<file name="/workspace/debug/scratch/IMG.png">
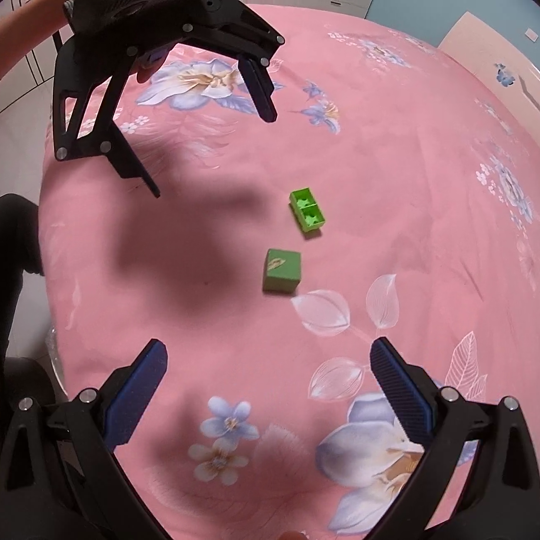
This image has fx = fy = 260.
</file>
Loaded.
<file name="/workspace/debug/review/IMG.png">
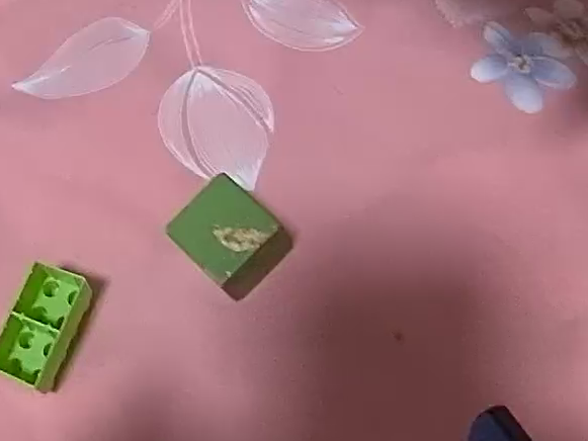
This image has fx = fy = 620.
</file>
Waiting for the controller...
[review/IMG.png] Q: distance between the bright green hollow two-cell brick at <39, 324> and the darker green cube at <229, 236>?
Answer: It comes to 72mm.
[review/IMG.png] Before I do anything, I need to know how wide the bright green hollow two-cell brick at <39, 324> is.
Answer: It measures about 26mm.
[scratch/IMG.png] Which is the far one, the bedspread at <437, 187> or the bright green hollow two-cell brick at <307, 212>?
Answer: That's the bedspread.
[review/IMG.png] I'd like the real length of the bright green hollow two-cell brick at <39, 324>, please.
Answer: Maybe 44mm.
